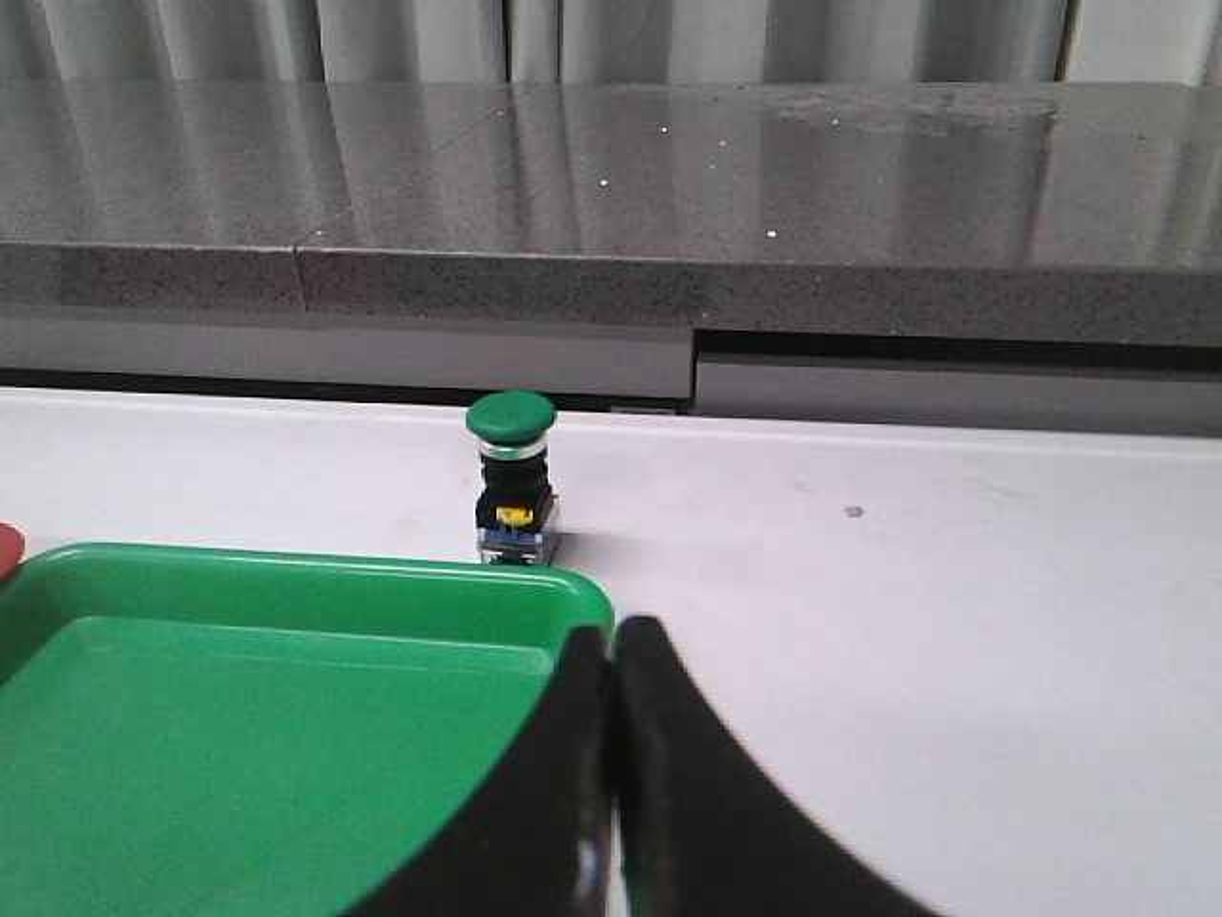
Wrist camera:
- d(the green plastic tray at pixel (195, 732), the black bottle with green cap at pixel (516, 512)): 145mm.
